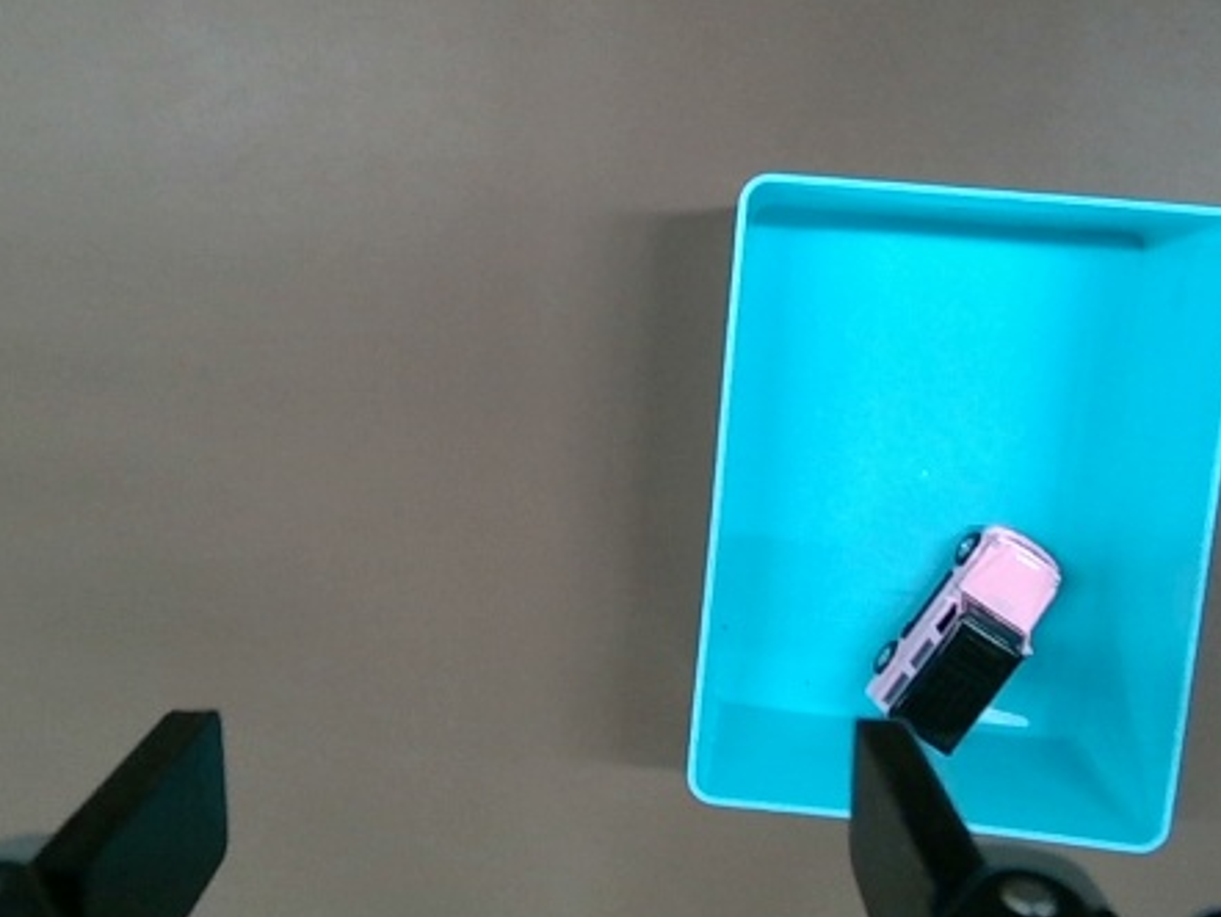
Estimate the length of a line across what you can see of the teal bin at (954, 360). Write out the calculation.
True size ≈ 25.3 cm
Edge pixels: (717, 478), (1211, 533)
Size in pixels = √((1211 − 717)² + (533 − 478)²) = 497 px
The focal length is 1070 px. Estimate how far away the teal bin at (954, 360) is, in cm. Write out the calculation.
Depth = focal length × true size / size in pixels = 1070 × 25.3 / 497 = 54.5 cm
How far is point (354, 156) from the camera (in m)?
0.63
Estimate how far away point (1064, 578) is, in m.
0.61
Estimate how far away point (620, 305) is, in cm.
61.9
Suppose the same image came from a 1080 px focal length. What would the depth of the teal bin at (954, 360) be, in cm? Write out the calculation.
Depth = focal length × true size / size in pixels = 1080 × 25.3 / 497 = 55.0 cm
